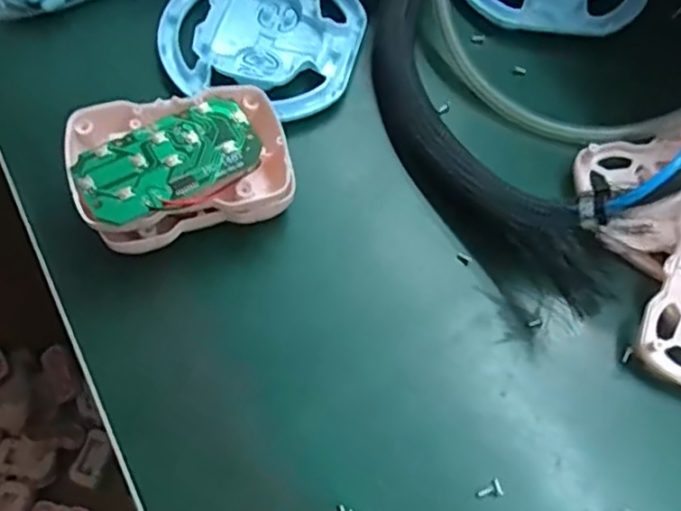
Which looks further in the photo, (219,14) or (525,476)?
(219,14)

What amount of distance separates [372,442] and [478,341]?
0.06 metres

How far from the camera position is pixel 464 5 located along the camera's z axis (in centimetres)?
36.1

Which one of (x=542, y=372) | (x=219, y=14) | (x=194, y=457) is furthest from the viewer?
(x=219, y=14)

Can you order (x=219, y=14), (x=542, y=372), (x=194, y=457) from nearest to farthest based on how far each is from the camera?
(x=194, y=457) → (x=542, y=372) → (x=219, y=14)

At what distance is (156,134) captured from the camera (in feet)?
0.87

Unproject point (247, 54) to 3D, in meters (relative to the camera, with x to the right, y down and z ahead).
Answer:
(-0.048, -0.102, 0.332)

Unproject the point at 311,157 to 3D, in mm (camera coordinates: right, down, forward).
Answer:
(-14, -47, 313)

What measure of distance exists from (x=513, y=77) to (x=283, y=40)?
0.393 feet

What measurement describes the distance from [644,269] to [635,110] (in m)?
0.09

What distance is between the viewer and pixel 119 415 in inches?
9.67

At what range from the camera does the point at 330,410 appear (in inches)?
10.22

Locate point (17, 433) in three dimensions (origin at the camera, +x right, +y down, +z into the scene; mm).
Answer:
(-469, 258, 875)

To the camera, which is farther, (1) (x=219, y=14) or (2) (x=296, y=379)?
(1) (x=219, y=14)

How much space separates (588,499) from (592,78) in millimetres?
212

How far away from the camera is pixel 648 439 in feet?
0.87

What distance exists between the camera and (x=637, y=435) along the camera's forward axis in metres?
0.27

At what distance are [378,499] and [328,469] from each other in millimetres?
22

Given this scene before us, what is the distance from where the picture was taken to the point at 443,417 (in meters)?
0.26

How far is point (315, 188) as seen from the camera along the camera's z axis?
30.6cm

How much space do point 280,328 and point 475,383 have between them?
84 mm

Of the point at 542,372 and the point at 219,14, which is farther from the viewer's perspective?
the point at 219,14

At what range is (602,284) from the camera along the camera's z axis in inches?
11.56
